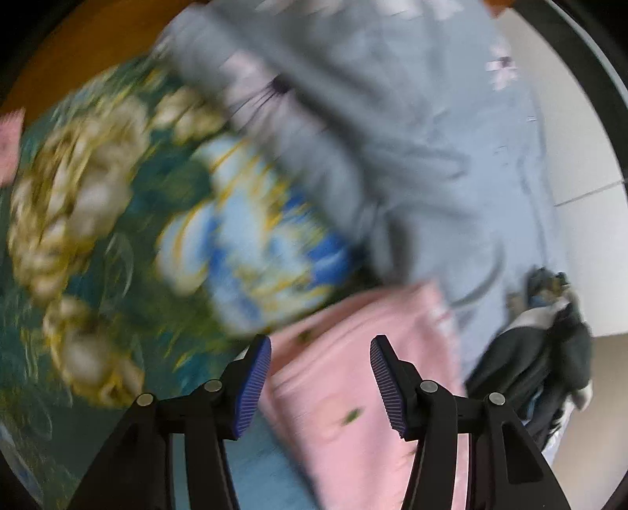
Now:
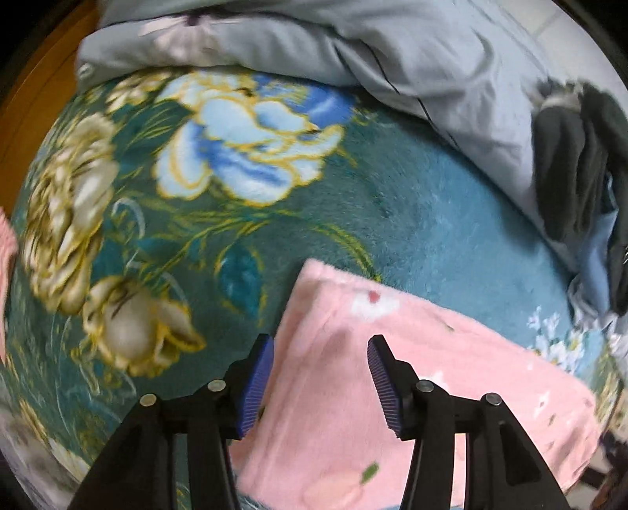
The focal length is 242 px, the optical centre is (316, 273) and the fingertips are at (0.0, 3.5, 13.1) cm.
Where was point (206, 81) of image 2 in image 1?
[245, 166]
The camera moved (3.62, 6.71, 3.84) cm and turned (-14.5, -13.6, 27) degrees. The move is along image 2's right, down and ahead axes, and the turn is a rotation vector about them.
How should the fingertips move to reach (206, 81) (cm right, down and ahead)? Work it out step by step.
Match in image 1: (245, 166)
Lens distortion: too large to triangulate
Estimated depth ≈ 16.9 cm
Right of the camera ≈ -11.3 cm
Down from the camera ≈ -19.7 cm
Offset = (right, down, depth) − fingertips = (-11.3, -19.7, 16.9) − (0.0, 3.5, 13.1) = (-11.3, -23.2, 3.8) cm
Would closing now pinch that exact spot? no
